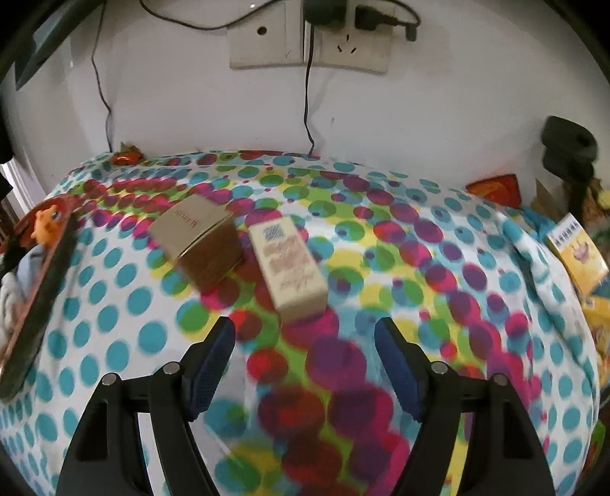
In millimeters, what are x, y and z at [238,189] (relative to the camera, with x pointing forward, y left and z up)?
(226, 68, 71)

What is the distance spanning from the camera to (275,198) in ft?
0.704

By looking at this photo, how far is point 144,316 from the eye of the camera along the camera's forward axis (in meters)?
0.135

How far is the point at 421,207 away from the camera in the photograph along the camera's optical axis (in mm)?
212

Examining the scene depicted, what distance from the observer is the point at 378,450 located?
0.087 meters

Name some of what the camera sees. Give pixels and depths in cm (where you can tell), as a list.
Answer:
- beige box [292,267]: 12.8 cm
- brown box [202,237]: 12.3 cm
- black clamp [568,153]

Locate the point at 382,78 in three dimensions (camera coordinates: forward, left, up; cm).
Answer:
(17.8, -8.0, 18.6)

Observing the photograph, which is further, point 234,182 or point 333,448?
point 234,182

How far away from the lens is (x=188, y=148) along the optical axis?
0.941ft

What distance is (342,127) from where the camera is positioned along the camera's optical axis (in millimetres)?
234

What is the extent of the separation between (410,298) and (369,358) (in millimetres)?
52

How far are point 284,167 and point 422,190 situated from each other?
0.159 m

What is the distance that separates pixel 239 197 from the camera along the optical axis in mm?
216

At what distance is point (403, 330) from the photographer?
0.133 metres

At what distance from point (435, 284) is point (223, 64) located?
311mm

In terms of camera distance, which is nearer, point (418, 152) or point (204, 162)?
point (418, 152)

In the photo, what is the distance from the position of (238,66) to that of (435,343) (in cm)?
31.9

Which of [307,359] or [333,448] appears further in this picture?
[307,359]
